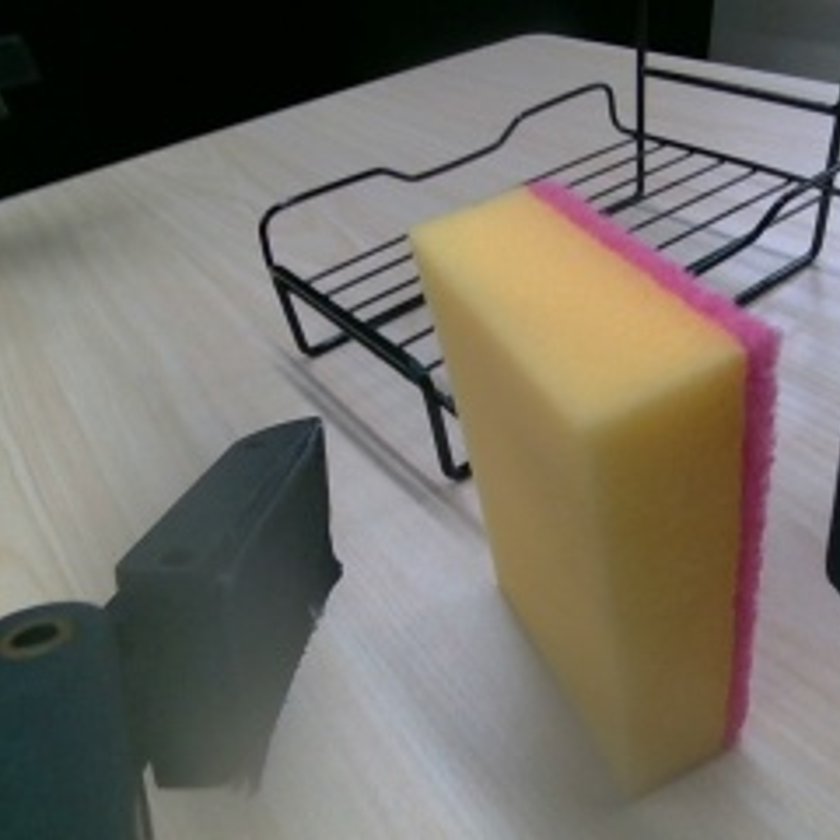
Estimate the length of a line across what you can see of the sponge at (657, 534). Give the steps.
Physical size ≈ 12.2 cm
Opposite edges: (568, 189), (714, 755)
Size in pixels = √((714 − 568)² + (755 − 189)²) = 585 px
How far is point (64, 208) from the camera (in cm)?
49.1
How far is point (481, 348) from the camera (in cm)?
12.5
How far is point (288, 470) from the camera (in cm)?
8.6
